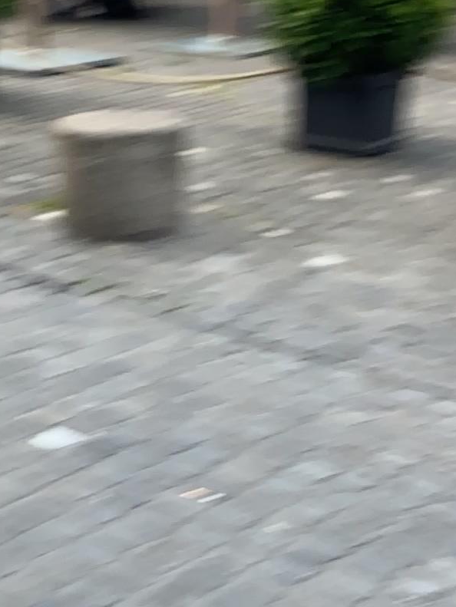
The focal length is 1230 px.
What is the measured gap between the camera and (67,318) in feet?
12.5

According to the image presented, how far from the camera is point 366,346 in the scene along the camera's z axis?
3.64m

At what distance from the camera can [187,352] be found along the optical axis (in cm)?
357

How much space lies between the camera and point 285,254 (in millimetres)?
4323

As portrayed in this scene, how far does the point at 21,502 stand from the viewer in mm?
2601

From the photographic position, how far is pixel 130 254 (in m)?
4.39

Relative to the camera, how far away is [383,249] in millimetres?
4351

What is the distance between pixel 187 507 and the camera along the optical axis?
2.63m
